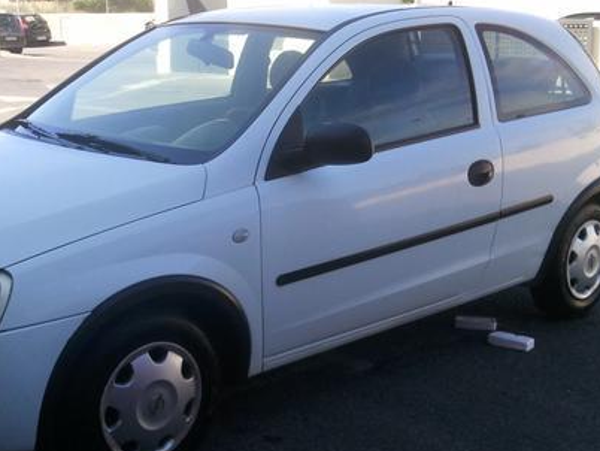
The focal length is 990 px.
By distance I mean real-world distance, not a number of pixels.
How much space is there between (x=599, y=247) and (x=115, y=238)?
3.00 m

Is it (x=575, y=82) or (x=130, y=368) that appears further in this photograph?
(x=575, y=82)

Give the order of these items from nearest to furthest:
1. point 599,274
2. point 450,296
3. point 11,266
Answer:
1. point 11,266
2. point 450,296
3. point 599,274

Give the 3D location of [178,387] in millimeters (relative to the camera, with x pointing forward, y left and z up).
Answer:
(3402, 424, -564)

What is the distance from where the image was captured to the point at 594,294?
17.6 ft

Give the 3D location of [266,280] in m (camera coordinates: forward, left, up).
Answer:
(3.66, 0.12, -0.20)

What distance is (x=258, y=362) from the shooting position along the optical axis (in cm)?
376

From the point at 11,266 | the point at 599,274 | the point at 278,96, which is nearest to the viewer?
the point at 11,266

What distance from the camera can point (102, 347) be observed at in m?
3.15

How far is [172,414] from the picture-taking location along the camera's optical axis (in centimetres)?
342

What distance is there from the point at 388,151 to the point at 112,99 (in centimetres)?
130

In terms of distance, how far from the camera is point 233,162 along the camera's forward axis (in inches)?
142

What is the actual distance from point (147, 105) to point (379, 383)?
1.62m

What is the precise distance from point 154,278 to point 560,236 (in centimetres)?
251

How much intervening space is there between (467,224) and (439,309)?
414mm

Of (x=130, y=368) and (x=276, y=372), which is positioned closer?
(x=130, y=368)

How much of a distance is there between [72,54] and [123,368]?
30509 mm

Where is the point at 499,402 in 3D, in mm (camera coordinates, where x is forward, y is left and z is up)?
(4283, -861, -765)

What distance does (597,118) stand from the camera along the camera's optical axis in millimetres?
5146

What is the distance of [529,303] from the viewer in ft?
18.4

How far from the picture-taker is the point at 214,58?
4.43 metres

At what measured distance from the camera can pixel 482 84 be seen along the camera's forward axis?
15.0 ft
